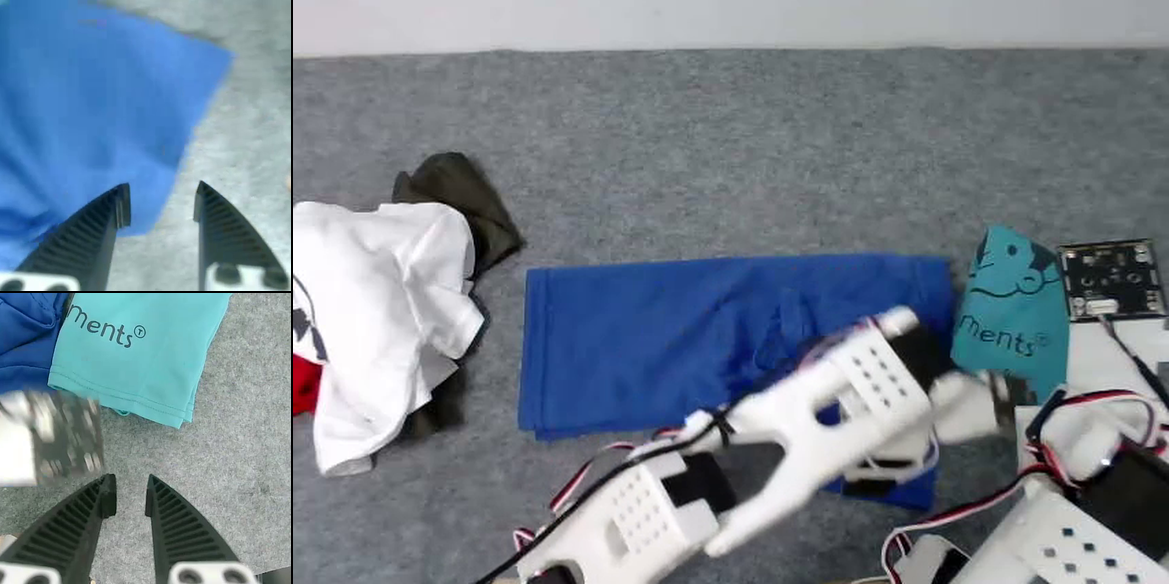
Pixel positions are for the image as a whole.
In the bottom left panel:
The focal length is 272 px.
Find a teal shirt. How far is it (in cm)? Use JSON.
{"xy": [142, 347], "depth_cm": 25.5}
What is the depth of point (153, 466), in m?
0.284
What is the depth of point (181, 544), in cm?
8.9
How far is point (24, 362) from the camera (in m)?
0.238
